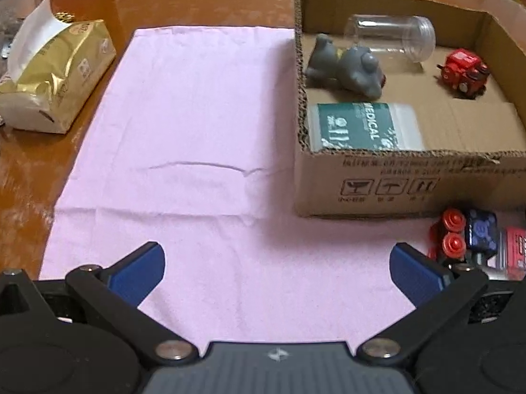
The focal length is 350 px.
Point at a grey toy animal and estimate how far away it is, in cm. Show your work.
Pixel: (356, 69)
Edge pixels: (311, 54), (385, 79)
Apparent span = sqrt((385 - 311)^2 + (79 - 54)^2) = 78 px
Physical span: about 7.1 cm
Depth = focal length * physical span / apparent span = 350 * 7.1 / 78 = 31.9 cm
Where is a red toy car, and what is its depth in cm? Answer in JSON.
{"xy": [464, 71], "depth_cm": 32.6}
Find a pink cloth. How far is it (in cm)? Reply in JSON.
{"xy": [185, 157], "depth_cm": 29.3}
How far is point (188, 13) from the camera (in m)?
0.45
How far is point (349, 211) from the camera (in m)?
0.25
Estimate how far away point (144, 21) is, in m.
0.44
